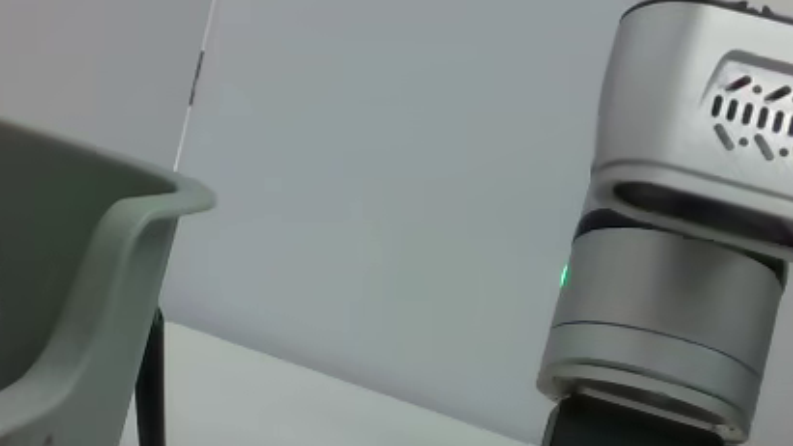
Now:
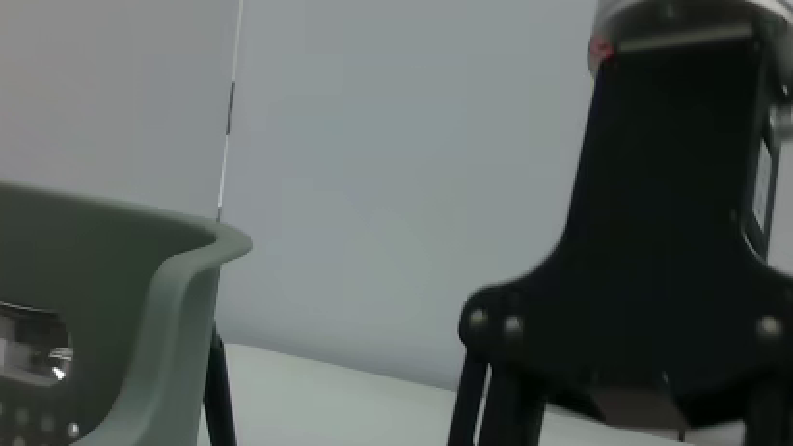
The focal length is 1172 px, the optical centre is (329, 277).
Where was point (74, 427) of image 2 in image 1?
out of view
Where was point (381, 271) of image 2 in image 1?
[332, 267]
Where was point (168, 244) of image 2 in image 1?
[121, 187]
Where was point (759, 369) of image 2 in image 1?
moved
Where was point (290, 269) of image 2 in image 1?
[238, 254]
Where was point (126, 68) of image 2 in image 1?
[92, 24]
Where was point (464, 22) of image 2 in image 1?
[449, 21]
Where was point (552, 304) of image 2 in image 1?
moved
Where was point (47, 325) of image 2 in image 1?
out of view
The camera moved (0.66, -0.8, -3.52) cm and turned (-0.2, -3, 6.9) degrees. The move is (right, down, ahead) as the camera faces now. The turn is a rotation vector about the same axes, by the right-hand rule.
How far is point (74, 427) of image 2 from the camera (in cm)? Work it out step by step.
Same point in image 1: out of view, so can't triangulate
Depth by eye: about 37.9 cm
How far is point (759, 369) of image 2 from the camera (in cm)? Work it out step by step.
Same point in image 1: it moved, so can't triangulate
Depth by eye: about 28.6 cm
